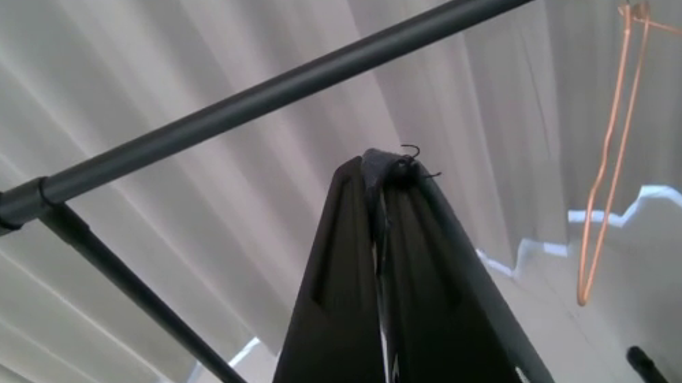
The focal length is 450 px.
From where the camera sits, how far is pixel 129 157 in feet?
1.07

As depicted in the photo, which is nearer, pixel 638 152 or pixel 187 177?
pixel 187 177

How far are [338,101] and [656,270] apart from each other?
101.3 centimetres

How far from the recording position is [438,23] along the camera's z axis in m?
0.32

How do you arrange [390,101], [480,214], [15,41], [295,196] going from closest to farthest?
[15,41] → [390,101] → [295,196] → [480,214]

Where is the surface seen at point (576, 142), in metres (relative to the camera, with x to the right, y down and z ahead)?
(0.638, -0.132, 1.213)

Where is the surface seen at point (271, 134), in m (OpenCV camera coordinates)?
(-0.167, -0.136, 1.062)

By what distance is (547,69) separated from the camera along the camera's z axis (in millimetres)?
1030

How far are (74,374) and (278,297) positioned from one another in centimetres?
70.0

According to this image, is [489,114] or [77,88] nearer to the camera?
[77,88]

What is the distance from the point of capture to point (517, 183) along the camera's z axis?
1.28 m

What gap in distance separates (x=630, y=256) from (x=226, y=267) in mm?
1181

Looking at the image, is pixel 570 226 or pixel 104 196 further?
pixel 570 226

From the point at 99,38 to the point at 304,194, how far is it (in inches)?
23.39

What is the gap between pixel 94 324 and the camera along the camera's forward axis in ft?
4.20

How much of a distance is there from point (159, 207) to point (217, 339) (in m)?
0.58

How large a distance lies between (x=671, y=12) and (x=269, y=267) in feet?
3.95

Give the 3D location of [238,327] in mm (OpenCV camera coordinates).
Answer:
(-335, 445, 1452)

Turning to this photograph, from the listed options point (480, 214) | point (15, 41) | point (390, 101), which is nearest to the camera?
point (15, 41)

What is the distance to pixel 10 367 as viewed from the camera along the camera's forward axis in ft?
4.36

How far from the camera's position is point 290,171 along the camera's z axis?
1138 mm

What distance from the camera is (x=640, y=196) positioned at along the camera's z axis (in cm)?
140.6

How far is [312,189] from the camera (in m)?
1.17
